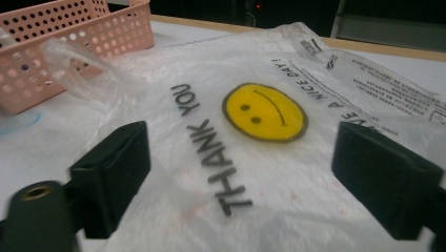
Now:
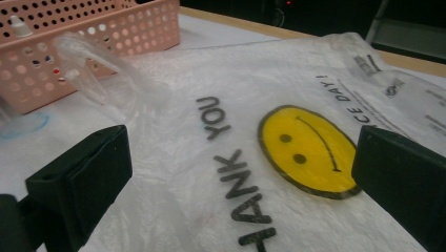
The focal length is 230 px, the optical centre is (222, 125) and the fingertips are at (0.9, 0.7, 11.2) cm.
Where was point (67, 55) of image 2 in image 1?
[53, 57]
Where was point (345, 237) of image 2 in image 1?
[288, 166]
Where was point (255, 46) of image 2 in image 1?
[218, 40]
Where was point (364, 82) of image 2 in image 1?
[310, 61]
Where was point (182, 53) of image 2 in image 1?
[156, 50]
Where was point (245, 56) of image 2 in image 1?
[211, 49]
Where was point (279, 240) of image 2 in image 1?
[238, 175]
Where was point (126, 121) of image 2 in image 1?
[111, 108]
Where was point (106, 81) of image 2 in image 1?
[90, 80]
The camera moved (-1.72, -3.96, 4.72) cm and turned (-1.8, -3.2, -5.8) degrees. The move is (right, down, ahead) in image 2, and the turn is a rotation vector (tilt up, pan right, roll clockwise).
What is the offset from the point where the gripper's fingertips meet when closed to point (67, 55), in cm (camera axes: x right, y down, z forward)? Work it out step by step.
Match in image 1: (53, 57)
Lens distortion: small
With the camera's turn undone = (53, 57) rotated by (1.8, 3.2, 5.8) degrees = (78, 36)
Disparity in y = 36 - 55 = -19 px
Pixels from centre = 36 - 125 = -89 px
Depth = (focal length × move down - pixels from centre × move ahead) / disparity = (230 × (-3.96) - (-89) × 4.72) / (-19) = (-910.8 - (-420.08)) / (-19) = -490.72 / (-19) = 25.8 cm
Right of the camera ≈ -17.6 cm
Down from the camera ≈ -8.1 cm
From the fingertips = (right, down, depth) - fingertips = (-17.6, -8.1, 25.8) - (0.9, 0.7, 11.2) = (-18.5, -8.8, 14.6) cm
Would closing now pinch that exact spot? no
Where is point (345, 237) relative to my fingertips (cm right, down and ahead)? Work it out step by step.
Match in image 1: (288, 166)
Lens distortion: small
With the camera's turn undone = (288, 166) rotated by (1.8, 3.2, 5.8) degrees = (298, 166)
Disparity in y = 166 - 237 = -71 px
Pixels from centre = 166 - 125 = 41 px
Depth = (focal length × move down - pixels from centre × move ahead) / disparity = (230 × (-3.96) - 41 × 4.72) / (-71) = (-910.8 - 193.52) / (-71) = -1104.32 / (-71) = 15.6 cm
Right of the camera ≈ 8.5 cm
Down from the camera ≈ 7.7 cm
From the fingertips = (right, down, depth) - fingertips = (8.5, 7.7, 15.6) - (0.9, 0.7, 11.2) = (7.6, 7.0, 4.4) cm
Would closing now pinch that exact spot? no
